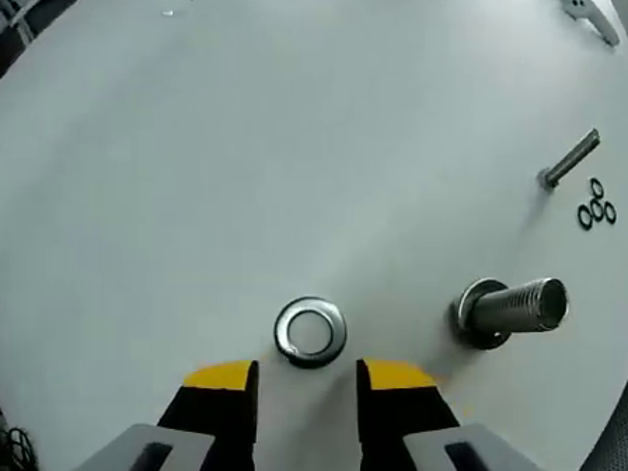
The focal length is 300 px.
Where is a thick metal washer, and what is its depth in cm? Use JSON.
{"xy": [317, 306], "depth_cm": 14.7}
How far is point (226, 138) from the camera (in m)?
0.186
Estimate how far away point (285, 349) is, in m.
0.140
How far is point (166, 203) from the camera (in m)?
0.175
